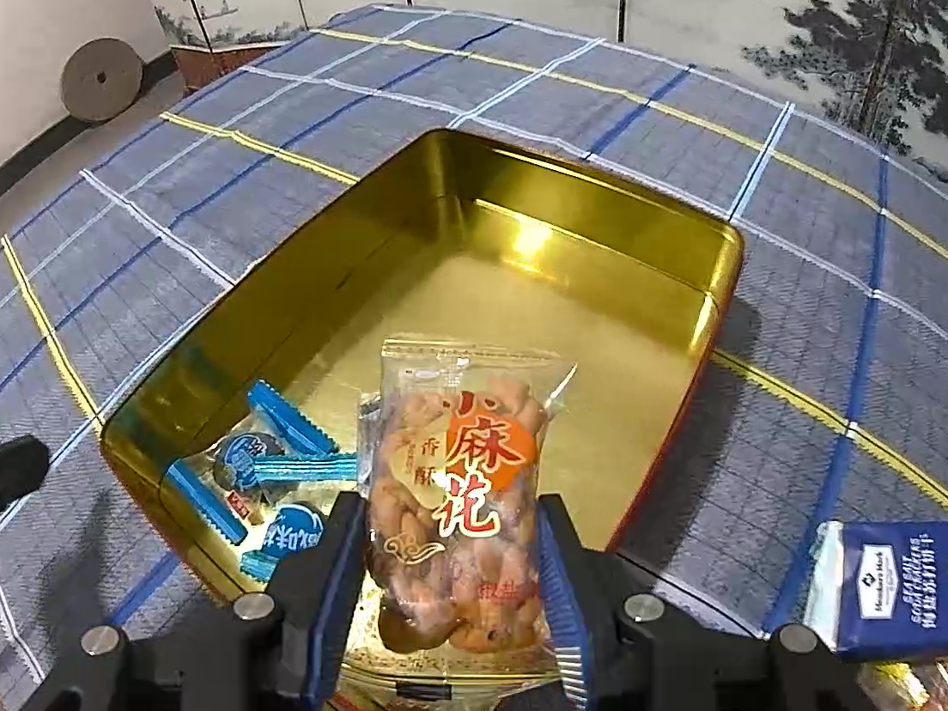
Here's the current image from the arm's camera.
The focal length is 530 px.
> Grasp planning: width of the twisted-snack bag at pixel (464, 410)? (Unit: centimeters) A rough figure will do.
4
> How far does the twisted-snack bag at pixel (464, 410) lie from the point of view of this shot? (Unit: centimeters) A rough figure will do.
12
